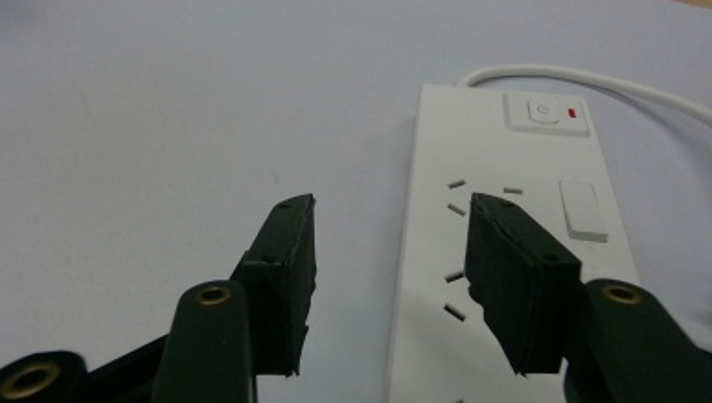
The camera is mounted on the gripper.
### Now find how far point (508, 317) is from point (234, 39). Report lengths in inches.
The distance from point (234, 39) to point (508, 317) is 11.3 in.

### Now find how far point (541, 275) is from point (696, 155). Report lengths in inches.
The distance from point (696, 155) to point (541, 275) is 8.1 in.

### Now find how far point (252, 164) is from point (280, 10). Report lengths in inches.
The distance from point (280, 10) to point (252, 164) is 6.7 in.

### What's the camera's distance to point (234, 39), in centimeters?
The depth of point (234, 39) is 29.6 cm.

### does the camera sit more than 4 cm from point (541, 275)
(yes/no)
Yes.

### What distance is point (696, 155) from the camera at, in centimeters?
Looking through the camera, point (696, 155) is about 20.9 cm away.

